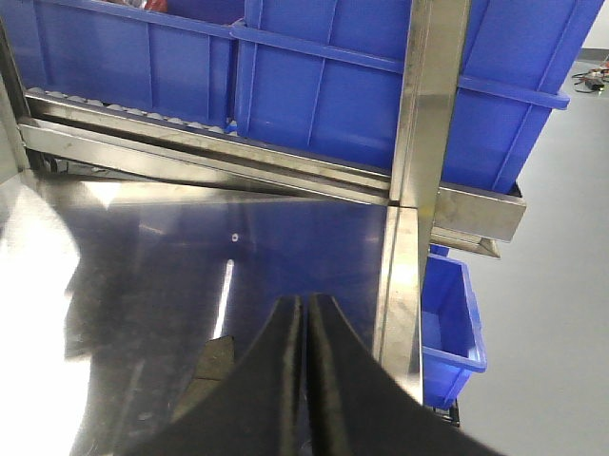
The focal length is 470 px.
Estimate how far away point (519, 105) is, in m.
0.65
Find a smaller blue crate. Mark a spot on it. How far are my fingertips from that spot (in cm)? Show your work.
Where the fingertips would meet: at (304, 329), depth ≈ 12.0 cm
Smaller blue crate: at (447, 372), depth ≈ 105.8 cm
Forward = object depth − fingertip depth = 105.8 − 12.0 = 93.8 cm
Right of the fingertips ≈ 31.9 cm
Down from the fingertips ≈ 33.0 cm
Total distance = √(forward² + right² + down²) = √(93.8² + 31.9² + 33.0²) = 104.4 cm
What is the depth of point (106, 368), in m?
0.41
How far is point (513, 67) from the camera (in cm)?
62.5
